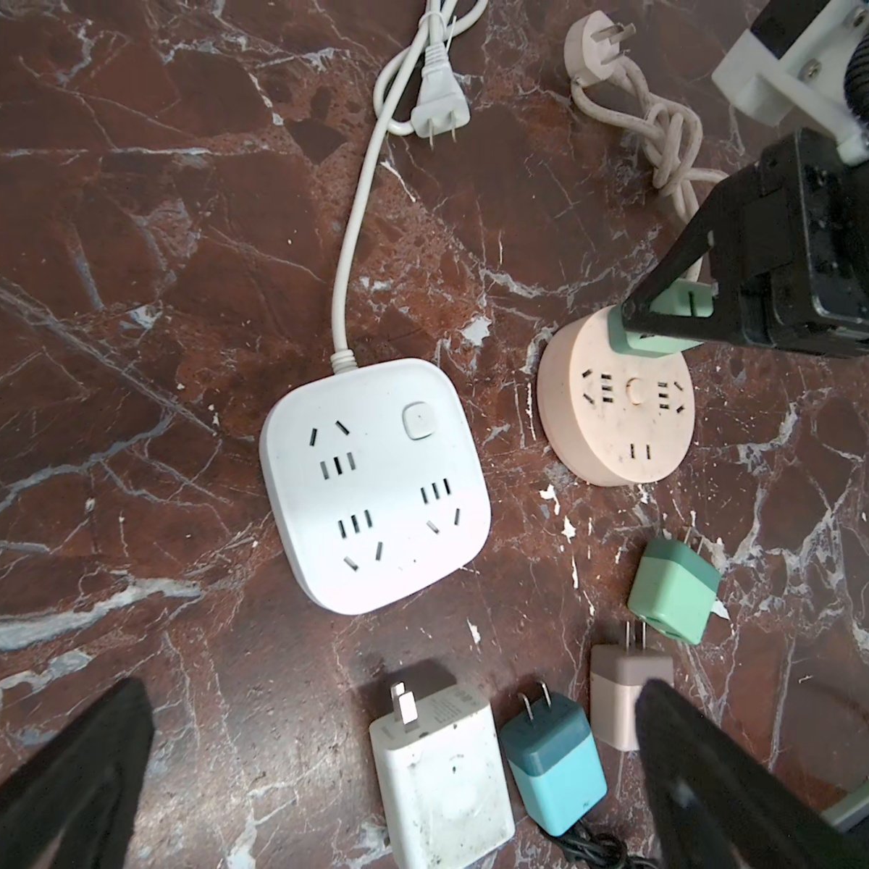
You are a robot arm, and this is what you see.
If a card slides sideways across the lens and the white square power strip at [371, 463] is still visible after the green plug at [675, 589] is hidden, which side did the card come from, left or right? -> Right
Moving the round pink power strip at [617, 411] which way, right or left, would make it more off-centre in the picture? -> Right
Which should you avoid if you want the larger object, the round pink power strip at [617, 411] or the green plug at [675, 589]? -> The green plug
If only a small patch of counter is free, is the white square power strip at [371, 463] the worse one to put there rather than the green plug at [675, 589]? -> Yes
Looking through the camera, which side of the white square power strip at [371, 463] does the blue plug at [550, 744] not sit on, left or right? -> Left
